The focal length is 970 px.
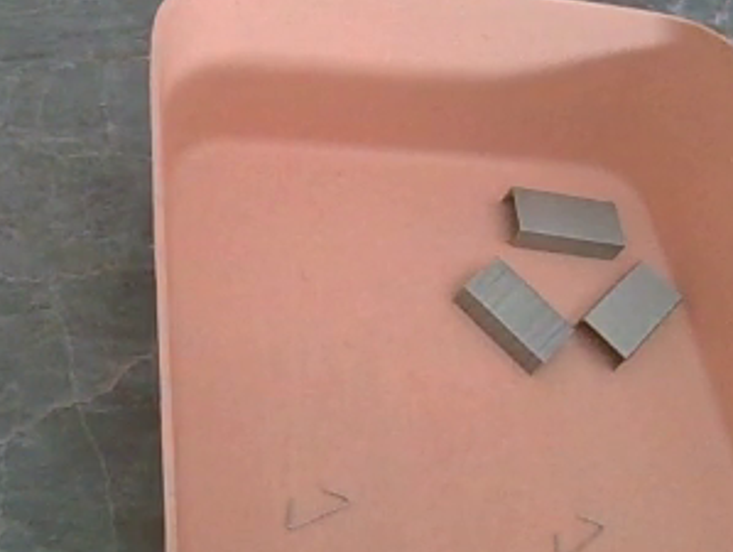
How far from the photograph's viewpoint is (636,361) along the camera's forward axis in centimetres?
21.1

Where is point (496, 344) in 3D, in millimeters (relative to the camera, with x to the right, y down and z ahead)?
(27, 14, 202)

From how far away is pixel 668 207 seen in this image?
230 millimetres

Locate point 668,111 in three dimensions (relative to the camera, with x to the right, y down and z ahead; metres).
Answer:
(0.068, -0.037, 0.220)

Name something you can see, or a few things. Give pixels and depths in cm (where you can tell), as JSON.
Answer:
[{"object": "tray", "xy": [163, 408]}, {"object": "small grey metal staples", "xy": [513, 315], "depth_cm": 20.1}]

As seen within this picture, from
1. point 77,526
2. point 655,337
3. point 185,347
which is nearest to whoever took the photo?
point 77,526

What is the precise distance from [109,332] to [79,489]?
31 mm

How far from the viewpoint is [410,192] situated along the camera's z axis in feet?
0.715

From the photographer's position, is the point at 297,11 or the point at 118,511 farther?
the point at 297,11

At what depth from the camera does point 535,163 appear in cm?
23.0

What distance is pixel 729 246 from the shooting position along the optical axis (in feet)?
0.694

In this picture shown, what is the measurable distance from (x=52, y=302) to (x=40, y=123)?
4.4 centimetres

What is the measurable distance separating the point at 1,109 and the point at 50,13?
3.1 cm

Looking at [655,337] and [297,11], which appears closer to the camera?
[297,11]

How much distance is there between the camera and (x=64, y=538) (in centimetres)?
15.9

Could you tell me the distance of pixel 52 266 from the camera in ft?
0.606

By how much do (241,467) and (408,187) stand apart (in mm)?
78

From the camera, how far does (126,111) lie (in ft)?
0.687
